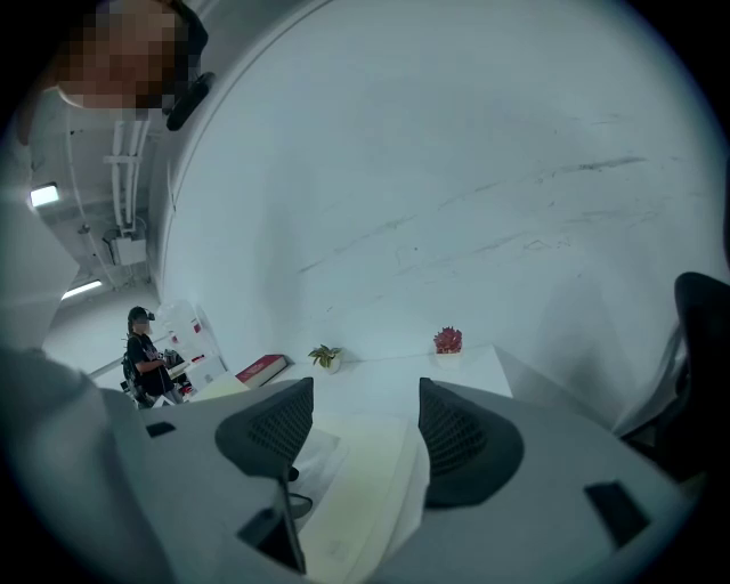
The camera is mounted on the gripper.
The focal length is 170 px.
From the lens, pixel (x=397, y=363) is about 41 cm away.
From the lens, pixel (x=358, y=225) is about 37 cm away.
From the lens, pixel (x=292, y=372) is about 56 cm away.
